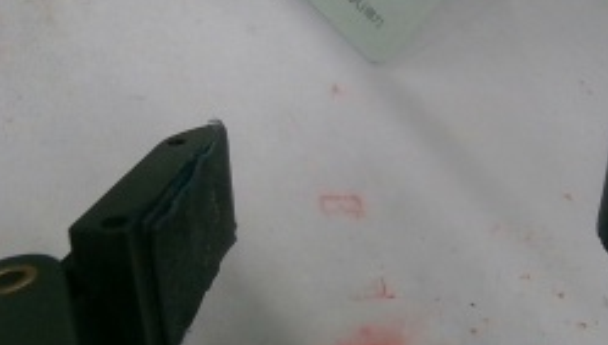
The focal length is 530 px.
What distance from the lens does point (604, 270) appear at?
0.610 feet

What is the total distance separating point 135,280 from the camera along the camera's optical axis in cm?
6.6

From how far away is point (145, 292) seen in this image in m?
0.068

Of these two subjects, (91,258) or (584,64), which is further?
(584,64)

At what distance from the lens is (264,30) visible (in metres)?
0.189

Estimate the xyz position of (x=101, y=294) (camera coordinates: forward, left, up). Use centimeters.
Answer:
(6.8, 2.4, -1.4)

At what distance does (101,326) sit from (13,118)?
0.301 feet

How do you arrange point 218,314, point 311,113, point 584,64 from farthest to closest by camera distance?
point 584,64 > point 311,113 > point 218,314

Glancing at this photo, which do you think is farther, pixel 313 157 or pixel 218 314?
pixel 313 157

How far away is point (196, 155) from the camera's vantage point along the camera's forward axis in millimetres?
85

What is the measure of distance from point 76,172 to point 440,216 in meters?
0.107

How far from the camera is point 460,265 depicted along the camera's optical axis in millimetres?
164

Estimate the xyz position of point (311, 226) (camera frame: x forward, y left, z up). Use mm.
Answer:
(154, -3, -15)

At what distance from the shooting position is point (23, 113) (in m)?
0.142

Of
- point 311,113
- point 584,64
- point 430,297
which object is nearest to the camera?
point 430,297

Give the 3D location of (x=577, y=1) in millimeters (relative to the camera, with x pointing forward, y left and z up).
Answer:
(299, -167, 104)

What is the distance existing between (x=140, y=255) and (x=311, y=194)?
3.74 inches

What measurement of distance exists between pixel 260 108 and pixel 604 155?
0.524 feet

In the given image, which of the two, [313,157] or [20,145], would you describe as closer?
[20,145]

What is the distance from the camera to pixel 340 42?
200mm

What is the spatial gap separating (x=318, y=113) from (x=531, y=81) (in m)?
0.117

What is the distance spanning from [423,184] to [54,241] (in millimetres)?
108

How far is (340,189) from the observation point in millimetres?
164
